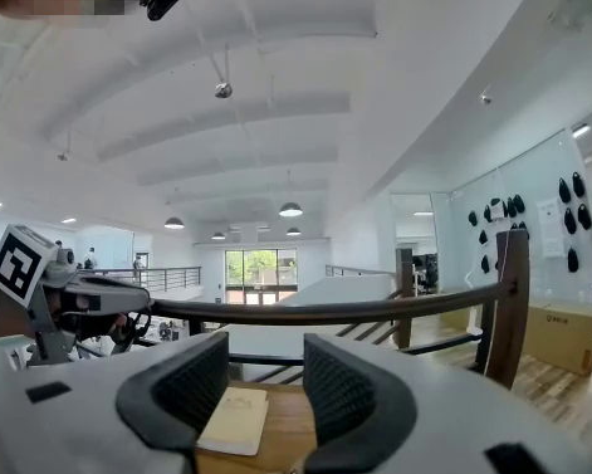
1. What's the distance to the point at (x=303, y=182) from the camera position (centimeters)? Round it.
Looks like 517 cm.
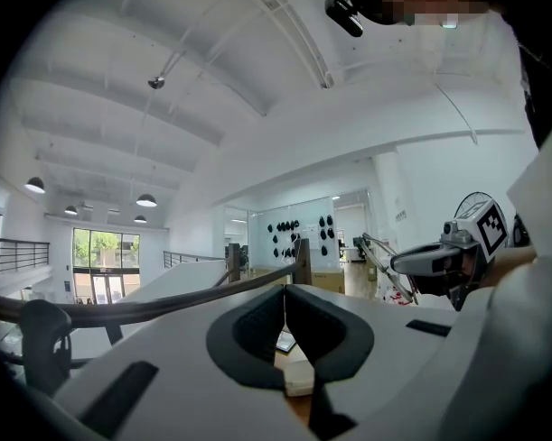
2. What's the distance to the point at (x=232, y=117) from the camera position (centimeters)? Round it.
Looks like 227 cm.
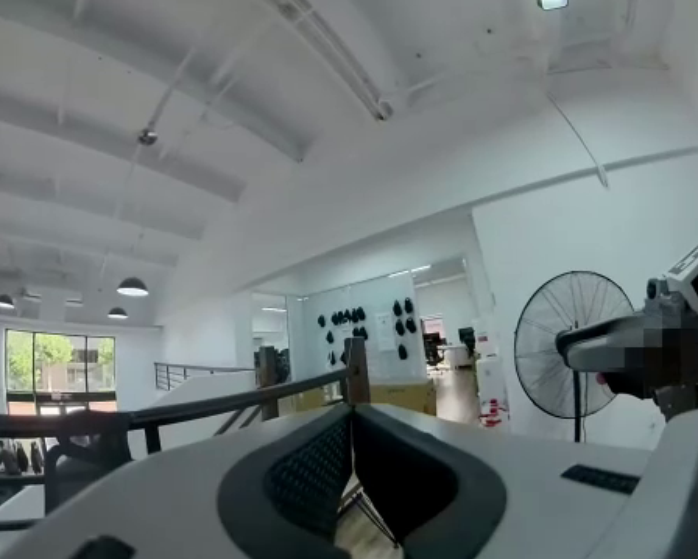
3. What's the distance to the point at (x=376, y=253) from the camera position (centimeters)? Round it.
Looks like 419 cm.
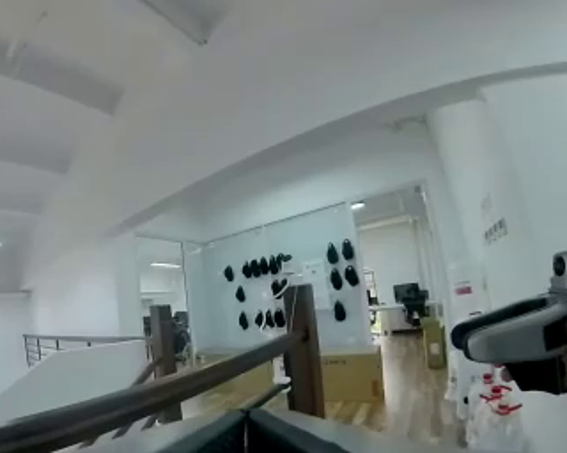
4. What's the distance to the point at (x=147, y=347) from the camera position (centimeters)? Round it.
Looks like 202 cm.
